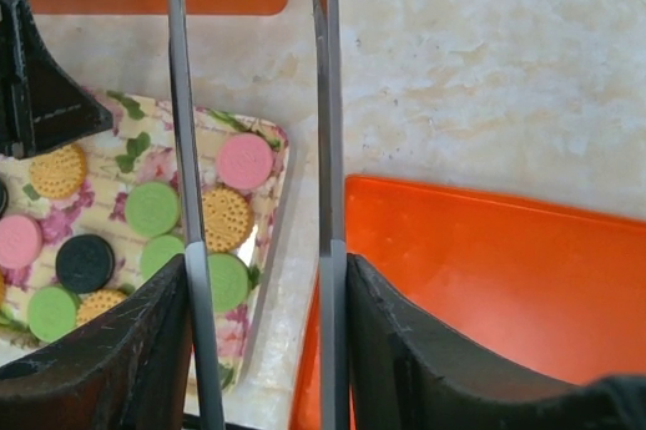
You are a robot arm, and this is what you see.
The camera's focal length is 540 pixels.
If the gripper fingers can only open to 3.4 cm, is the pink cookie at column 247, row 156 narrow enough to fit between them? No.
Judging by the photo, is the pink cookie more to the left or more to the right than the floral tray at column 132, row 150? right
